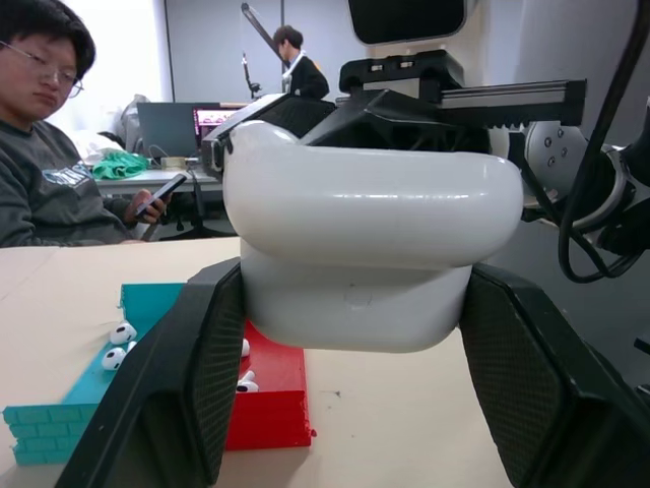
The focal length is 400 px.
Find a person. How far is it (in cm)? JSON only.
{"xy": [51, 153], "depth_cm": 87.7}
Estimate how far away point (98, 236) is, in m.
0.90
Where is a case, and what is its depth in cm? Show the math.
Pixel: (371, 245)
Endpoints: (233, 226), (475, 263)
Apparent size = √((475 - 233)² + (263 - 226)²) = 245 px
Physical size ≈ 4.5 cm
Distance from the camera = focal length · physical size / apparent size = 400 · 4.5 / 245 = 7.3 cm
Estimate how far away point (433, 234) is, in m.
0.07
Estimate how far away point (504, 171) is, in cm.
7.3
